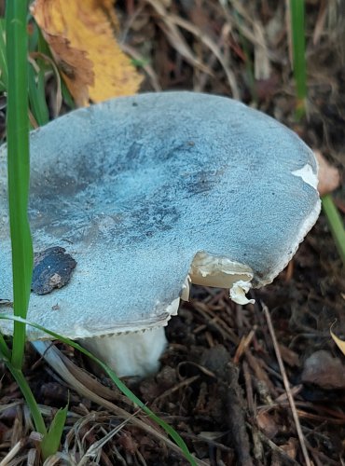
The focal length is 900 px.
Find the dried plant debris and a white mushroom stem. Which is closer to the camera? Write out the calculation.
Dried plant debris: pixel (51, 269), depth ≈ 21.5 cm
White mushroom stem: pixel (131, 349), depth ≈ 25.5 cm
Comparison: 21.5 < 25.5
Answer: dried plant debris
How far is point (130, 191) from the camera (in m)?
0.242
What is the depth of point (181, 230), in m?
0.221
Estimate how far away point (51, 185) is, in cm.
24.9
